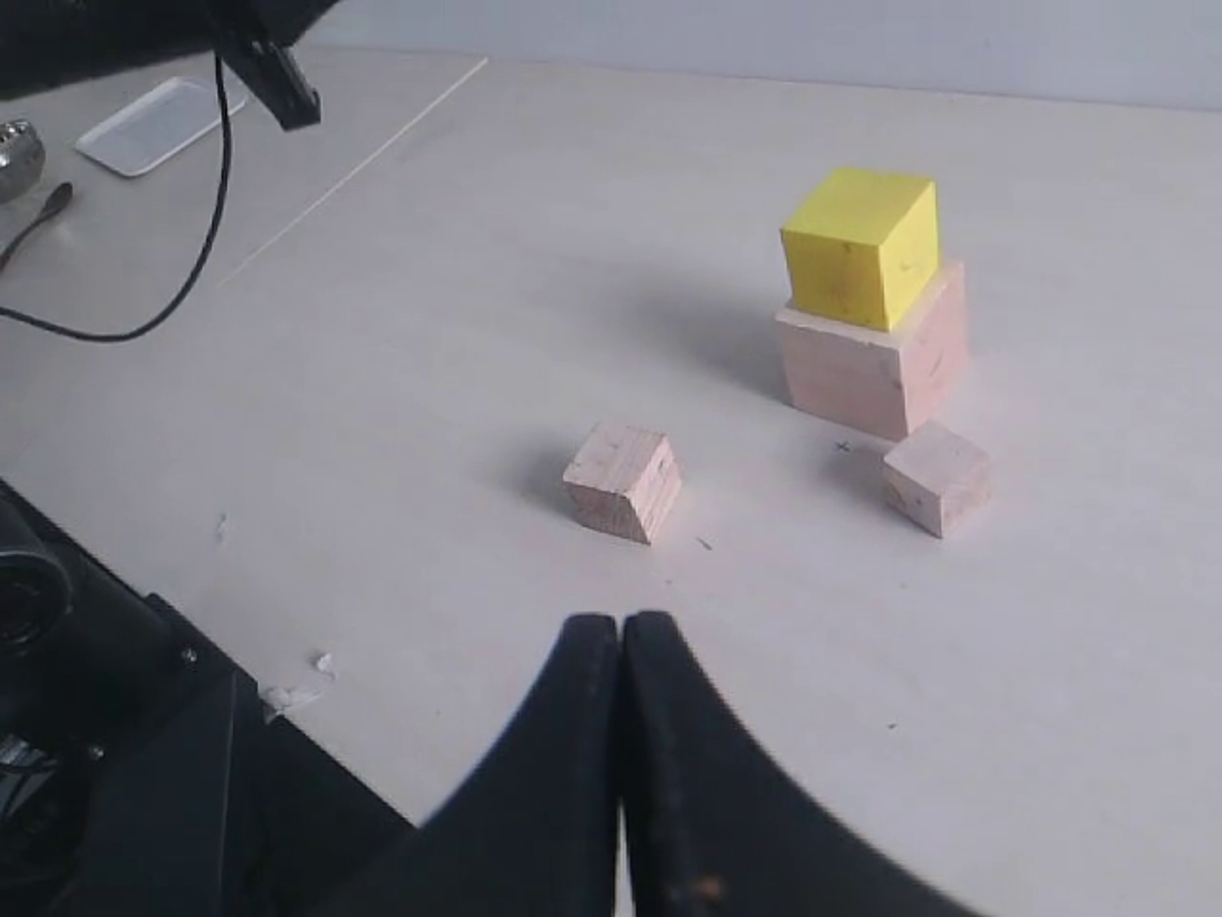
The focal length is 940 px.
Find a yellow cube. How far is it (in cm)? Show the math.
Pixel: (860, 239)
Edges: (860, 169), (860, 325)
Apparent span = 325 − 169 = 156 px
True span ≈ 8.8 cm
Distance = focal length × true span / apparent span = 940 × 8.8 / 156 = 53.0 cm
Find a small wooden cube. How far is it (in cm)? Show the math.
Pixel: (621, 478)
Edges: (569, 464), (677, 496)
Apparent span = √((677 − 569)² + (496 − 464)²) = 113 px
True span ≈ 7.1 cm
Distance = focal length × true span / apparent span = 940 × 7.1 / 113 = 59.1 cm
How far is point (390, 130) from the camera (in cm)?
109.9
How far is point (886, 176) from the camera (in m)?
0.522
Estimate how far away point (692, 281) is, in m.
0.738
